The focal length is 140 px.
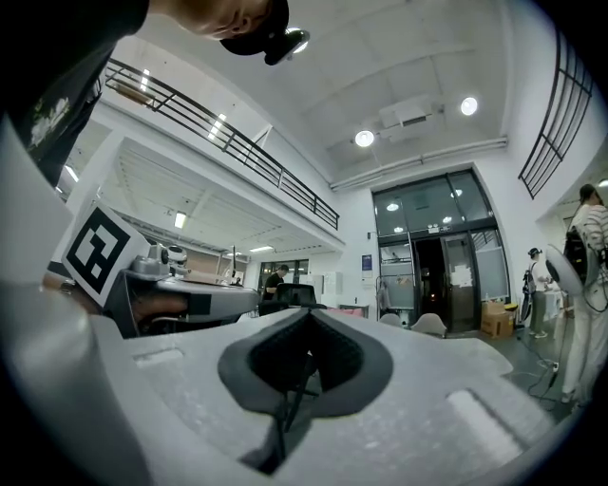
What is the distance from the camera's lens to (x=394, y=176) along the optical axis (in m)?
4.35

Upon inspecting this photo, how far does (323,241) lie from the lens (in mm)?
3924

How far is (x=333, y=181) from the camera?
5.53m

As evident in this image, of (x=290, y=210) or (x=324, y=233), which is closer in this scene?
(x=290, y=210)

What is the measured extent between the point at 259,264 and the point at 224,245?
6.939 feet

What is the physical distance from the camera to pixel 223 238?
5.00m

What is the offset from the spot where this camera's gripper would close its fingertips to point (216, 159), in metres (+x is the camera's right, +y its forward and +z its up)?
(-1.389, 1.675, 1.256)

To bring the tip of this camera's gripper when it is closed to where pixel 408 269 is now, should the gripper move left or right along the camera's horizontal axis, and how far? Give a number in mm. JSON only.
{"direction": "right", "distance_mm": 2946}

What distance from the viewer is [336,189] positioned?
5430 millimetres

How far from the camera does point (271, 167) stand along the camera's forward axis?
119.32 inches

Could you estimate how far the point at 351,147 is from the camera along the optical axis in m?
4.74

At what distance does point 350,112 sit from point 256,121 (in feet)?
9.56

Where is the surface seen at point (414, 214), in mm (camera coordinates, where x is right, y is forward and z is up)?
(3426, 3981, 821)

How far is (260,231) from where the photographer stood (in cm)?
422.9

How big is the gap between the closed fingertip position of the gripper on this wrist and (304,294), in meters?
1.07

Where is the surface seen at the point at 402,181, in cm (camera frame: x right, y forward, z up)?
(330.5, 433.3, 203.8)

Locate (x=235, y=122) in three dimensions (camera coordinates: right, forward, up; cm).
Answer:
(-228.9, 344.5, 364.0)

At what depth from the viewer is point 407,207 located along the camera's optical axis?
13.773 feet

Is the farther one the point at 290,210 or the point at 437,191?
the point at 437,191

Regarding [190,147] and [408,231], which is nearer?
[190,147]

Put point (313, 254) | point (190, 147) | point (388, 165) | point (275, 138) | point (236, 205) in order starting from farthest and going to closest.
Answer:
point (313, 254) → point (388, 165) → point (275, 138) → point (236, 205) → point (190, 147)

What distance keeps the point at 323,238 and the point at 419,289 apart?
10.242 feet

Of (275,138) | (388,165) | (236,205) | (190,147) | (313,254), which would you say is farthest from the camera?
(313,254)

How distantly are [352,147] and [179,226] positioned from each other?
20.667ft

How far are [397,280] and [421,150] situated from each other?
4.62 metres

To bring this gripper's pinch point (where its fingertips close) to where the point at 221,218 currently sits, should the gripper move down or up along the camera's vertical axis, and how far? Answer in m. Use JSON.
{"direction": "up", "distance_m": 0.607}

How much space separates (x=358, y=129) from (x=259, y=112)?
321.1 centimetres
